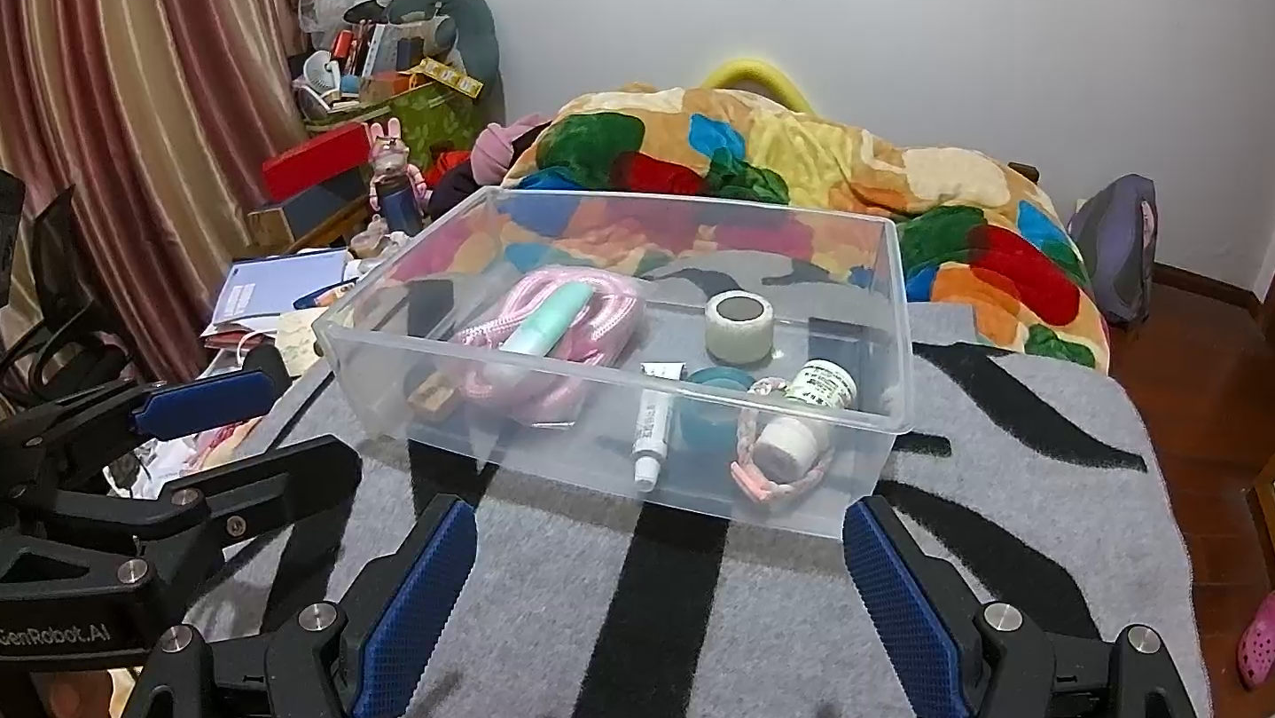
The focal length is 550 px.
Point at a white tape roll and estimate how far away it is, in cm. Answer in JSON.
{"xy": [738, 316], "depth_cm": 30.1}
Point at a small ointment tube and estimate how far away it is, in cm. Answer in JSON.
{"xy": [654, 416], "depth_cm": 19.0}
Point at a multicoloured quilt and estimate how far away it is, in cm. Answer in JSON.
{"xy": [984, 240], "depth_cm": 59.2}
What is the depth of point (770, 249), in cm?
30.0
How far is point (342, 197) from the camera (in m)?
1.124
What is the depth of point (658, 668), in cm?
17.1
